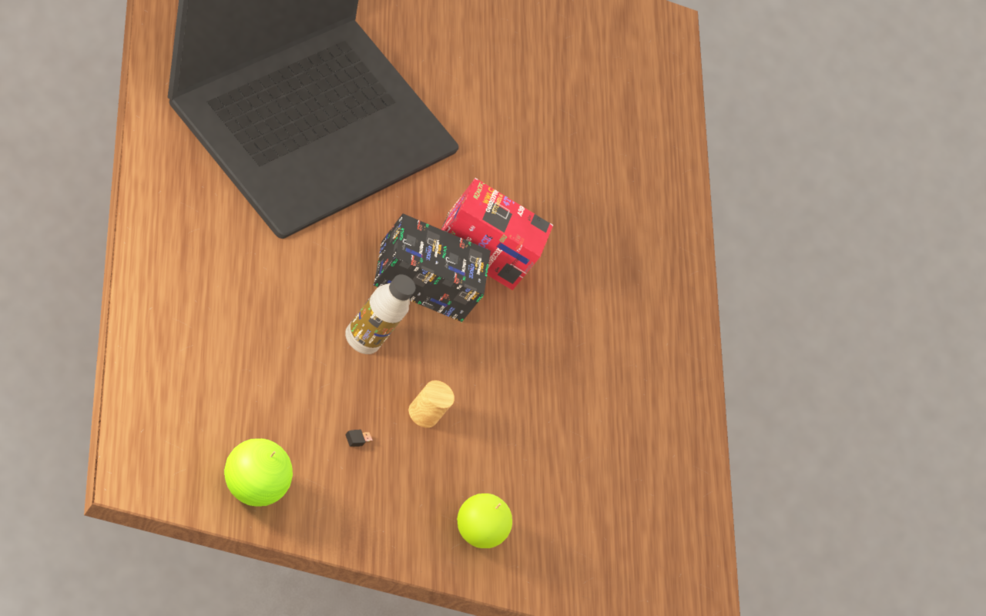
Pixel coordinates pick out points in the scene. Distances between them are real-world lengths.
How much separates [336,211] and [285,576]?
68.0 cm

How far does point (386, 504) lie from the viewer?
371.4cm

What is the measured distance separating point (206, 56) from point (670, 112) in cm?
76.0

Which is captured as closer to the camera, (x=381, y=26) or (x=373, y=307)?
(x=373, y=307)

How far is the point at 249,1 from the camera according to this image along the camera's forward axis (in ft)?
12.91

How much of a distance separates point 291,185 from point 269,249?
106mm

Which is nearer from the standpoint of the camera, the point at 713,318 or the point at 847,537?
the point at 713,318

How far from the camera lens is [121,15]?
4849 mm

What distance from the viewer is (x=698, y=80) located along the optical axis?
14.515 feet

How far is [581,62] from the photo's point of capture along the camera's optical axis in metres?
4.33

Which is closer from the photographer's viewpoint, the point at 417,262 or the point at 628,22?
the point at 417,262

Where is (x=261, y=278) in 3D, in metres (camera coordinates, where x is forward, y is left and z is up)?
(3.826, 0.289, 0.037)

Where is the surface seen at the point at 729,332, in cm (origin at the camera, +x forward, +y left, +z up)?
(508.5, -39.3, -4.0)

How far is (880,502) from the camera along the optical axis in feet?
16.48

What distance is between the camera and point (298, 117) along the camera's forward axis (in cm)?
399.3

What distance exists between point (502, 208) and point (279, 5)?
0.39 metres

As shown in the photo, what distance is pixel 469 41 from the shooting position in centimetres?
424.6
